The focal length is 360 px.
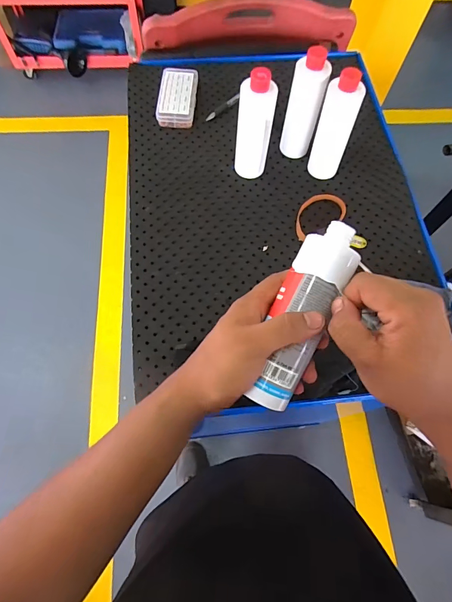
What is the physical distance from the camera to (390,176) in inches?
24.52

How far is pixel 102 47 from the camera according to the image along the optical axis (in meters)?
1.947

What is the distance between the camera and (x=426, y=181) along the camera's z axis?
4.124 feet

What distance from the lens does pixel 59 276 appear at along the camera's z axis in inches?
78.07

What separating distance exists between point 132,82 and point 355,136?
43.2cm

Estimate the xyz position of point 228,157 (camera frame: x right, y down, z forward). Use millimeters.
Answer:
(5, -250, 629)

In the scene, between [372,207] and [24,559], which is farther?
[372,207]

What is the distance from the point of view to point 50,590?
26.7 centimetres

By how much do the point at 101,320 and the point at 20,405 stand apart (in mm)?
784

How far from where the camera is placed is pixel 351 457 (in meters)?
1.348

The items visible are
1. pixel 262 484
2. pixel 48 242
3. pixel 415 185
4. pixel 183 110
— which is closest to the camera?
pixel 262 484

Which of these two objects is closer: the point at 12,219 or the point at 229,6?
the point at 229,6

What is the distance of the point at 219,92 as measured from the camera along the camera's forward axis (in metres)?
0.688

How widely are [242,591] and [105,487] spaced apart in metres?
0.206

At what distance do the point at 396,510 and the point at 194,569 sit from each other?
1.174 m

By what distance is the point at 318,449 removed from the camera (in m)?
1.372

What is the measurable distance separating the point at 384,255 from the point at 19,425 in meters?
1.972

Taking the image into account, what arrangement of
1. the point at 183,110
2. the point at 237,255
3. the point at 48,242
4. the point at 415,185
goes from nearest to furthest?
the point at 237,255, the point at 183,110, the point at 415,185, the point at 48,242

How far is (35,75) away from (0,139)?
1.435ft

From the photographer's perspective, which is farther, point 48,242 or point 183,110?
point 48,242

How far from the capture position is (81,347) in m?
1.970

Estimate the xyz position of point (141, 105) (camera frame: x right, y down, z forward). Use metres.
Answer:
(-0.158, -0.364, 0.671)

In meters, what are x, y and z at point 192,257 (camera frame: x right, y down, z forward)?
(-0.052, -0.068, 0.559)
